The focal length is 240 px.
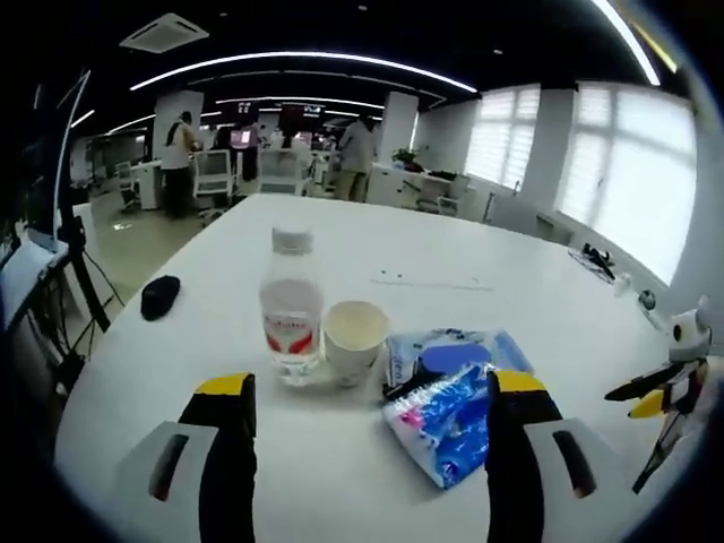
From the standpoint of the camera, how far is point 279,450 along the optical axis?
0.167m

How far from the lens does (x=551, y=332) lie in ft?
1.287

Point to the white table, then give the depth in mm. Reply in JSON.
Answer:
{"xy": [453, 261], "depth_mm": 608}

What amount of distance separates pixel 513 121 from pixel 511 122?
0.034 meters

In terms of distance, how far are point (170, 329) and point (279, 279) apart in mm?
245

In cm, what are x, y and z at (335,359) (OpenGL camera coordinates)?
(-3.4, -8.6, -22.0)

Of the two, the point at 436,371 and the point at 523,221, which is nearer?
the point at 436,371

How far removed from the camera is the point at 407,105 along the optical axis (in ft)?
15.918

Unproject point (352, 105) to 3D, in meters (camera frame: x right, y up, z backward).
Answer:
(-0.441, 4.072, -4.911)

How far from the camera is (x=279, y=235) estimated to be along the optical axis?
6.34 inches

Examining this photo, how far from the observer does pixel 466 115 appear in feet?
12.957

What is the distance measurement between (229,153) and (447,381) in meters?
2.717

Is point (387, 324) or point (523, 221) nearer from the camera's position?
point (387, 324)

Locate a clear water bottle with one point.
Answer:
[291,302]

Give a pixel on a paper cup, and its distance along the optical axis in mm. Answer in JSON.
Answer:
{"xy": [354, 339], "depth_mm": 218}

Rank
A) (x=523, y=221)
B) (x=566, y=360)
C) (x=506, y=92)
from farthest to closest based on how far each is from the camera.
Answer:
(x=506, y=92), (x=523, y=221), (x=566, y=360)

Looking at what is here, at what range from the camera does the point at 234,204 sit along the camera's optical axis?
8.225 feet

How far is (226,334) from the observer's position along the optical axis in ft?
0.908

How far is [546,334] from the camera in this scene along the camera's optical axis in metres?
0.384

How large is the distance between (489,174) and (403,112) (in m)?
2.954
